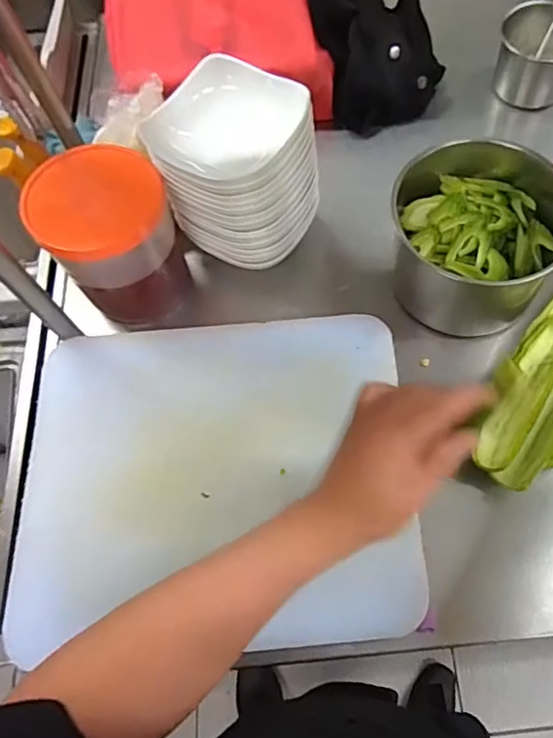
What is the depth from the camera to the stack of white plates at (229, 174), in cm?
60.9
